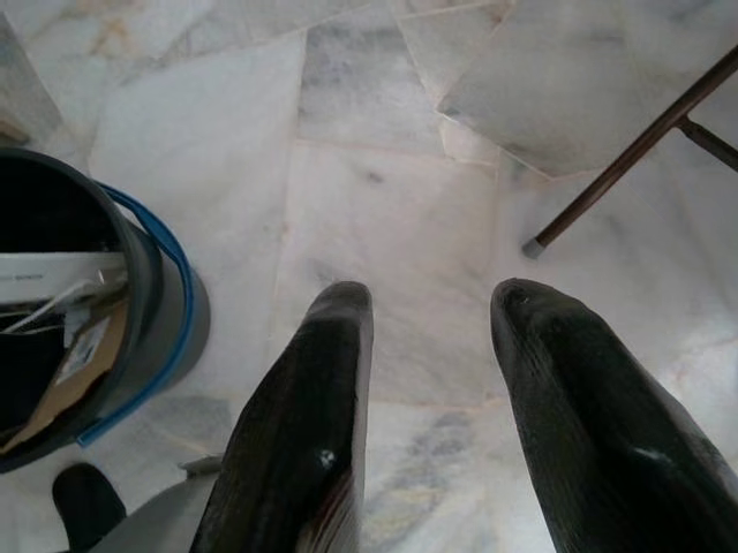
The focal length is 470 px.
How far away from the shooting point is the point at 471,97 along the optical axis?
2.351 ft

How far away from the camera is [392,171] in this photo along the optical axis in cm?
70.5

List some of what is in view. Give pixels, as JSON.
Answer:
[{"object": "blue handle", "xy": [187, 302]}]

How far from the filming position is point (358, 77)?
716 mm

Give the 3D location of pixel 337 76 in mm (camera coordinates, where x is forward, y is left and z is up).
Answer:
(716, 47, 295)

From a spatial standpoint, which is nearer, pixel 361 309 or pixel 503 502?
pixel 361 309

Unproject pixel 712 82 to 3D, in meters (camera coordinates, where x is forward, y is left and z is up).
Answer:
(0.443, -0.326, 0.177)

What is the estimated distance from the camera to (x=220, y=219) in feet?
2.264

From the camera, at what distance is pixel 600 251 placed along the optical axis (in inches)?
27.09

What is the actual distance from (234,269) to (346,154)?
0.779 ft

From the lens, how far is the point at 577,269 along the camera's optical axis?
26.95 inches

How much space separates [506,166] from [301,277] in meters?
0.352

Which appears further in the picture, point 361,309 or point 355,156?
point 355,156

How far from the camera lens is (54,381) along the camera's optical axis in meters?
0.449

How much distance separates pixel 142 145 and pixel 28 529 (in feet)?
1.818

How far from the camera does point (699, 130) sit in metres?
0.579

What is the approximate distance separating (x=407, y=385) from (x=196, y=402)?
295 mm
